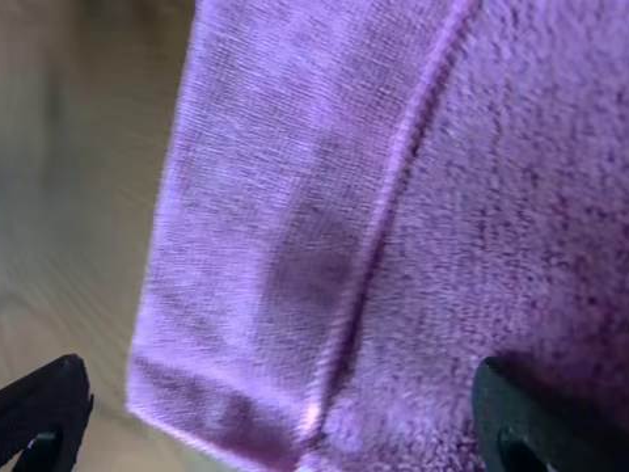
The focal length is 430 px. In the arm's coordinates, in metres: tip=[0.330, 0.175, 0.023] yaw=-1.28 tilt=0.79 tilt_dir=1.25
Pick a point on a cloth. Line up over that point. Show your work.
Cloth: pixel (429, 203)
Spot straight below the gripper: (341, 361)
Error right in the picture ≈ 0.022 m
Error up in the picture ≈ 0.042 m
Picture right, in the arm's axes = (cos(yaw), sin(yaw)) = (cos(-1.28), sin(-1.28)) = (0.287, -0.958)
Picture up, in the arm's axes = (-sin(yaw), cos(yaw)) = (0.958, 0.287)
Move = error right · picture right + error up · picture up = 0.022 · (0.287, -0.958) + 0.042 · (0.958, 0.287) = (0.047, -0.009) m
Target = tip + move = (0.330, 0.175) + (0.047, -0.009) = (0.377, 0.166) m
Length of the move = √(0.047² + (-0.009)²) = 0.048 m
Lined up before moving (within 0.02 m)? 0.048 ≥ 0.02, so no
